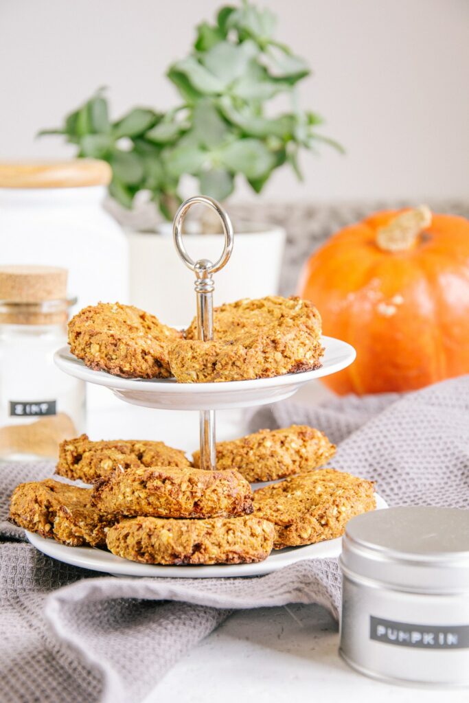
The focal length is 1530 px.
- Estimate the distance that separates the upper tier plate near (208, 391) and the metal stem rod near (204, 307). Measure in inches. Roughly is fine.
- 3 inches
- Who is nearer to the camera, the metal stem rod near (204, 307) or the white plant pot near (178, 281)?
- the metal stem rod
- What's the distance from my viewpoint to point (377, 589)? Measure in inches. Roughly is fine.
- 30 inches
